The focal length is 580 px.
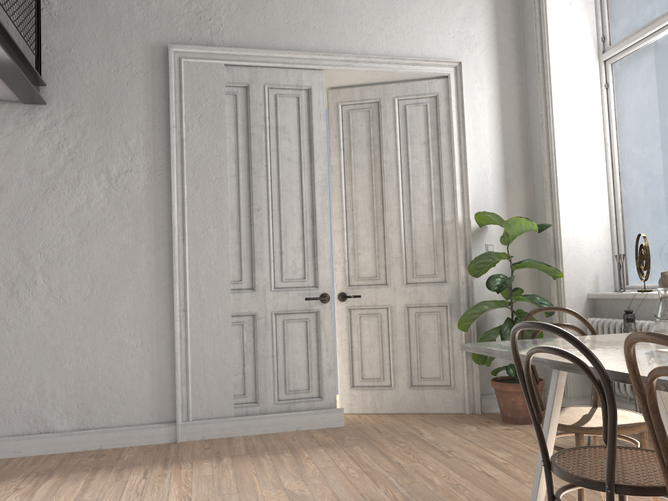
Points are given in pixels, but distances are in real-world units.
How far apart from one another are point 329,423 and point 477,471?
1.46 metres

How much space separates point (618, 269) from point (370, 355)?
2075 mm

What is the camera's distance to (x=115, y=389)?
4.11 metres

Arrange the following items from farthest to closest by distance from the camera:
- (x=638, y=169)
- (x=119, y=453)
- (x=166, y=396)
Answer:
1. (x=638, y=169)
2. (x=166, y=396)
3. (x=119, y=453)

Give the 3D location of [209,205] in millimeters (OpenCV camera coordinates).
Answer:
(-935, -374, 4354)

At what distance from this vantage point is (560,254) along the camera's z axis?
15.1ft

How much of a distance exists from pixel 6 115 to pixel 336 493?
11.1 ft

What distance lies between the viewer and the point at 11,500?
10.0 feet

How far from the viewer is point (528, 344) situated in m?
2.42

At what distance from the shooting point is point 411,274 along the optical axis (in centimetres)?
487

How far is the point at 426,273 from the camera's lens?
4849 millimetres

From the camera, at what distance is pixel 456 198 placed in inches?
189

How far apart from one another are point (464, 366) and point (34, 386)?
10.6ft

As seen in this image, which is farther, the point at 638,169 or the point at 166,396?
the point at 638,169

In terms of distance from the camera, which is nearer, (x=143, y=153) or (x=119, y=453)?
(x=119, y=453)

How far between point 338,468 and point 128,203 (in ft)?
7.80

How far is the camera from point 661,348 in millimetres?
1997

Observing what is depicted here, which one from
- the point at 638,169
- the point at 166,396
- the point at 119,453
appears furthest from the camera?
the point at 638,169

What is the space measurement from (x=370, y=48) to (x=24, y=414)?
3773 mm

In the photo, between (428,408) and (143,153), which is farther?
(428,408)

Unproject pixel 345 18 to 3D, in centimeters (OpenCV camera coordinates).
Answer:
(9, -193, 471)

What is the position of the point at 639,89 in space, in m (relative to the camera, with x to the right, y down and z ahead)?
(2.34, -1.28, 4.43)

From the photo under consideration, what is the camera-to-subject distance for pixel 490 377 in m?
4.77
